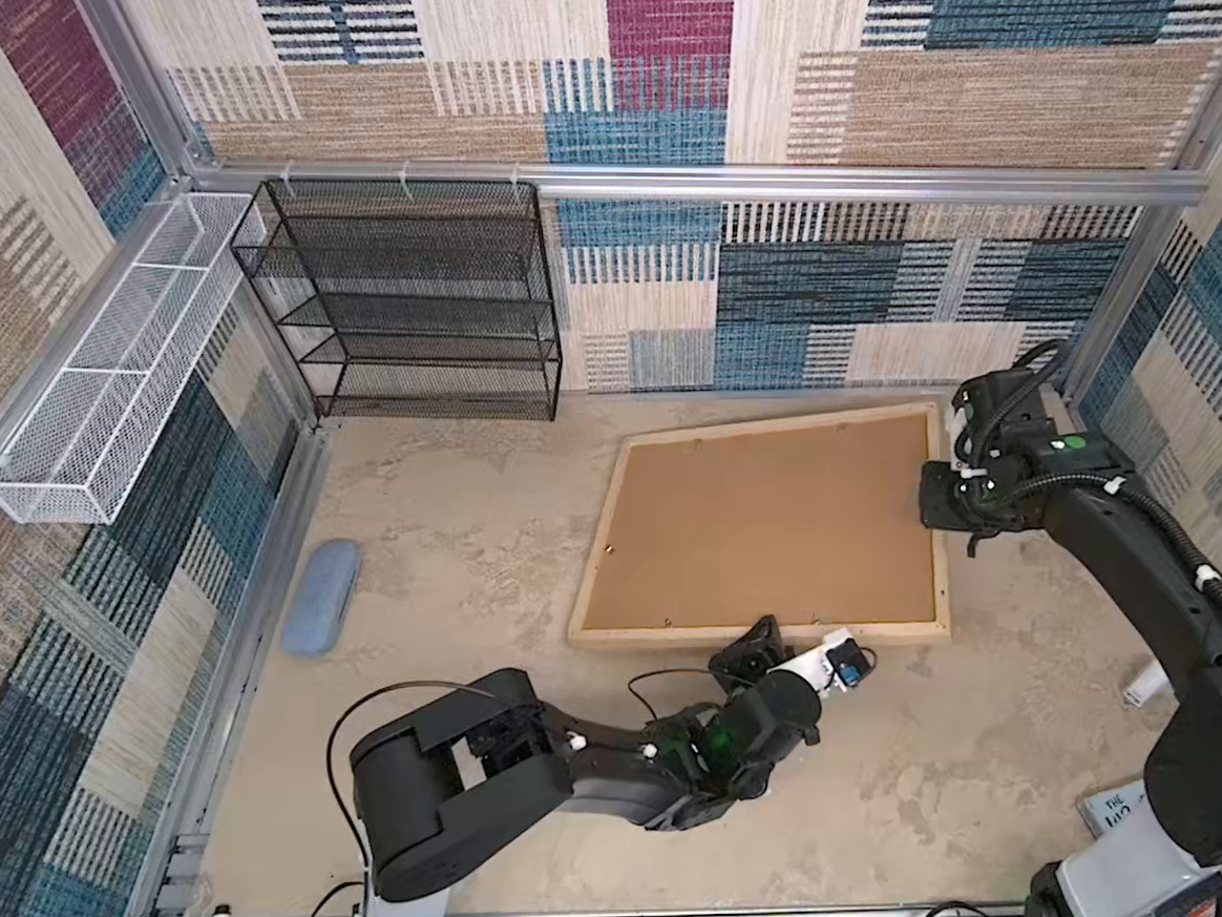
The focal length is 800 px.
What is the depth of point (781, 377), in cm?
126.8
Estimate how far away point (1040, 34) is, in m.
0.86
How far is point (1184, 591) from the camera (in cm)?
50.7
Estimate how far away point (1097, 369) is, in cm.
121.6
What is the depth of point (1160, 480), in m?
1.07
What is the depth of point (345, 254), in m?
1.06
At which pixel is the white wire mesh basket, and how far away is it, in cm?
(68, 459), 71.1 cm
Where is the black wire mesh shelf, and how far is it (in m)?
(397, 296), 1.121 m
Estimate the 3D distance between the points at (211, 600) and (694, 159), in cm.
81.8
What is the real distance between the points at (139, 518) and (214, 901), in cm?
40.4
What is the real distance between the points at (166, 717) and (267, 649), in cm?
12.4
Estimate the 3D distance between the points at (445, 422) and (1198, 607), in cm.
99.3
